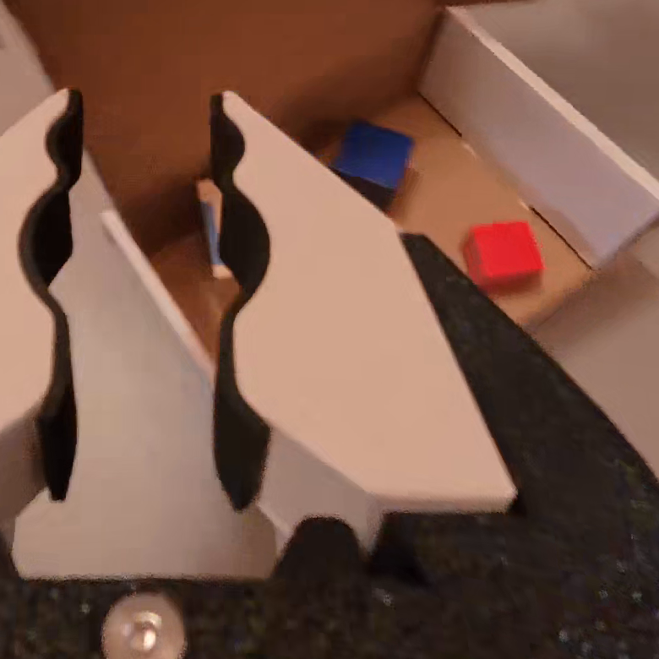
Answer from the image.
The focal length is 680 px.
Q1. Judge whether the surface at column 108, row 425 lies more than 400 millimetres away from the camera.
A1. No.

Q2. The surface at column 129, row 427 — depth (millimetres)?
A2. 260 millimetres.

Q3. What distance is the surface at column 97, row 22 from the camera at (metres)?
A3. 0.175 metres.

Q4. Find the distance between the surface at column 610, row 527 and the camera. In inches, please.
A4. 3.0 inches.

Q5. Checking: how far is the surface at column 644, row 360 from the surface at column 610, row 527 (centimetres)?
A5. 22.8 centimetres.

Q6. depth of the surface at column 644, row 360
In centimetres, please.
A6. 28.8 centimetres.

